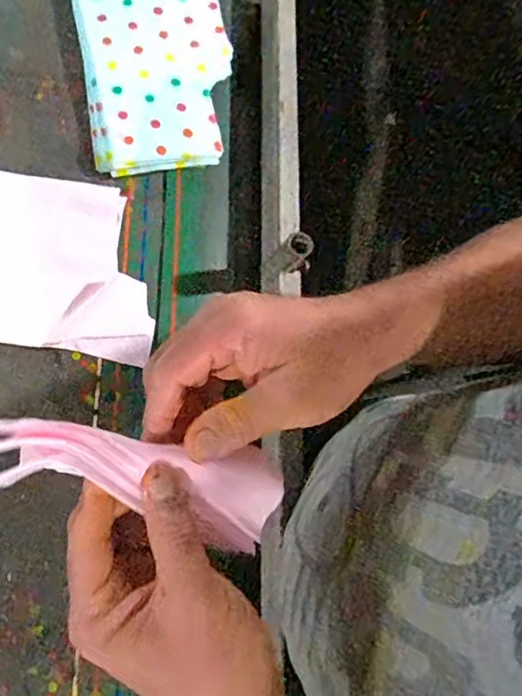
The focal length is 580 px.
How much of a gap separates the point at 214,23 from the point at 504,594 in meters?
0.547

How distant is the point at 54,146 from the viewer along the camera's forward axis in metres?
0.514

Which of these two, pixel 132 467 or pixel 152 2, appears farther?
pixel 152 2

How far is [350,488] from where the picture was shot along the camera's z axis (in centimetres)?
40.5

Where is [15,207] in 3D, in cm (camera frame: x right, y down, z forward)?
(-23.4, -13.1, 49.3)

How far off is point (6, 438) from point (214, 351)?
117 millimetres

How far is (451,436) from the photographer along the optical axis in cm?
36.1

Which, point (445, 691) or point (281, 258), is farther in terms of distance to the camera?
point (281, 258)

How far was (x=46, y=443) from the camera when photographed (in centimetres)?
27.4

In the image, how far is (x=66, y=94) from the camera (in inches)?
21.00

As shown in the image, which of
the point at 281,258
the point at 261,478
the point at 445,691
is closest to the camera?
the point at 445,691

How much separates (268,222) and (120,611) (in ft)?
1.315

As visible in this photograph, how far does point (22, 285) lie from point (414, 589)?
0.371 m

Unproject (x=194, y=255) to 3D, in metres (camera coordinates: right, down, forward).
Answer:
(-0.073, -0.086, 0.542)

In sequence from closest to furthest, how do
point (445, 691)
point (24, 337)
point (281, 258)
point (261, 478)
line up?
point (445, 691) < point (261, 478) < point (24, 337) < point (281, 258)

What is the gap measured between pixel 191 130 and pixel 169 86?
54 millimetres

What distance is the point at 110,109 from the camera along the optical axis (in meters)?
0.529

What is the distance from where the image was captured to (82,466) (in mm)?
273

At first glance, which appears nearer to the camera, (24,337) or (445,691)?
(445,691)

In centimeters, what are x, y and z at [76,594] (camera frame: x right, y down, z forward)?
(-9.4, 12.2, 26.7)

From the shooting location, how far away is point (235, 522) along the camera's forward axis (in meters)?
0.308

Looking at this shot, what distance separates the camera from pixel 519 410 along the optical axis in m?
0.326

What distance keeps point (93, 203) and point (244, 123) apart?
7.22 inches
